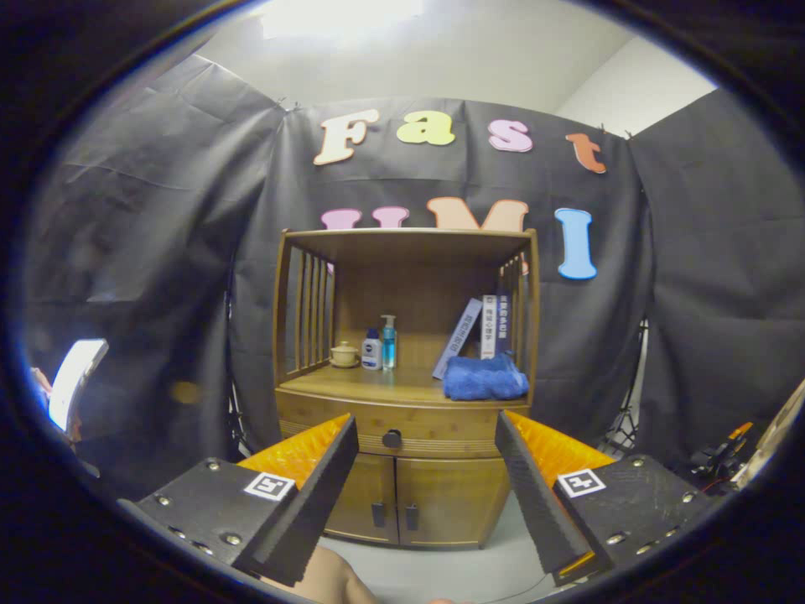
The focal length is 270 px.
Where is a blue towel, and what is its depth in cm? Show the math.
Location: (478, 378)
Edge pixels: (444, 377), (526, 377)
Apparent size = 526 - 444 = 82 px
Physical size: about 16.4 cm
Distance = focal length * physical size / apparent size = 270 * 16.4 / 82 = 54.0 cm
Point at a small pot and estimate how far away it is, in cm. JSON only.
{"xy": [344, 353], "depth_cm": 77.5}
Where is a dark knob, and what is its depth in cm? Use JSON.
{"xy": [392, 439], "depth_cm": 47.3}
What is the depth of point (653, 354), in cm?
85.9
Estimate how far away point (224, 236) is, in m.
0.733
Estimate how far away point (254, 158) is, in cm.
78.3
